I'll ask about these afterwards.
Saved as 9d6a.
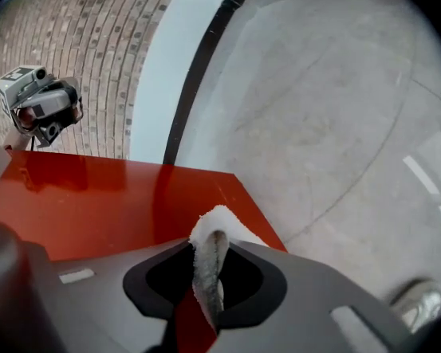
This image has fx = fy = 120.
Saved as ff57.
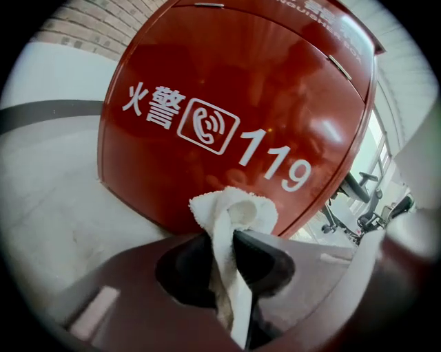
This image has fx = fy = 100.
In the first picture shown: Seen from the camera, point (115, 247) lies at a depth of 8 cm.
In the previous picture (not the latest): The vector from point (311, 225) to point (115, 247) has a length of 25 cm.
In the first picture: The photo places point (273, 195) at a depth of 22 cm.
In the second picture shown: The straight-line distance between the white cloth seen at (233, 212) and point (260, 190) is 3 cm.
